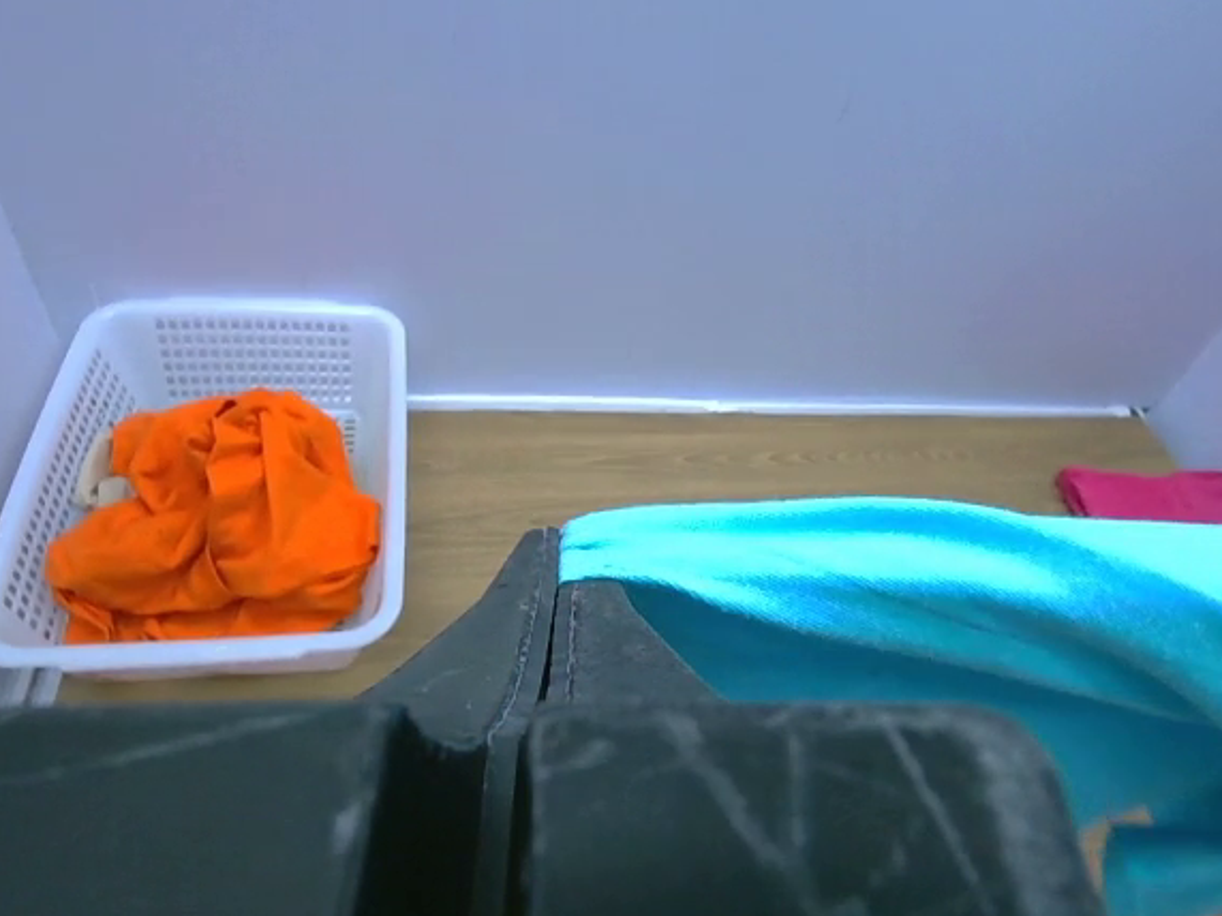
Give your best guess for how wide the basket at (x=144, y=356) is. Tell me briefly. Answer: The basket at (x=144, y=356) measures 0.264 meters across.
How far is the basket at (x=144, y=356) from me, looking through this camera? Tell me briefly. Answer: The basket at (x=144, y=356) sits 0.739 meters from the camera.
